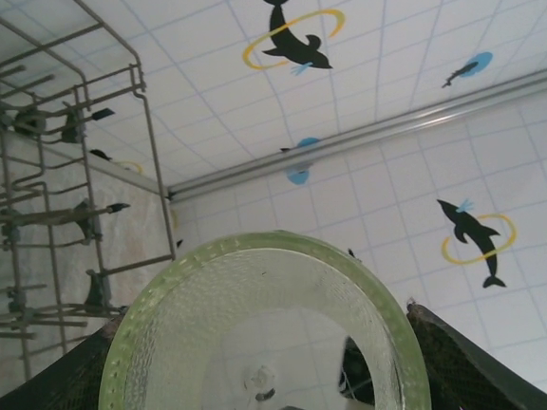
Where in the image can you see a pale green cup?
(252, 330)

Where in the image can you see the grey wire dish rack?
[73,208]

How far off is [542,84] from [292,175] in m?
0.500

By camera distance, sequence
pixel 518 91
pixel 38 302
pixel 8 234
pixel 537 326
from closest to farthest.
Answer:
pixel 8 234 < pixel 38 302 < pixel 537 326 < pixel 518 91

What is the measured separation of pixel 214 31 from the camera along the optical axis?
0.399m

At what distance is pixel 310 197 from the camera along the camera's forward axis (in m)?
0.777

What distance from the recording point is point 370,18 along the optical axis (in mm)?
439

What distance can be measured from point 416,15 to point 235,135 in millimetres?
335

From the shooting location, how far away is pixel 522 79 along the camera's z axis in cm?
69.4

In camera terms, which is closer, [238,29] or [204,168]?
[238,29]

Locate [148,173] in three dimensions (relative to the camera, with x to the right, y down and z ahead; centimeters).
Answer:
(-24.3, -6.2, 72.0)

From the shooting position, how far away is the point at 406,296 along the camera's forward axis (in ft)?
2.311

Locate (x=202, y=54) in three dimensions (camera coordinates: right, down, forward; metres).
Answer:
(-0.083, -0.176, 0.431)

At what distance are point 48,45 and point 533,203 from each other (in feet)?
2.575

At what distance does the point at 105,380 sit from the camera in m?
0.072

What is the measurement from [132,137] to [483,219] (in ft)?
2.097

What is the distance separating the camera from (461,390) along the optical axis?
0.225 ft

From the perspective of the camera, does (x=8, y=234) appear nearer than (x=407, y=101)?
Yes

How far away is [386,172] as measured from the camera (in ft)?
2.460
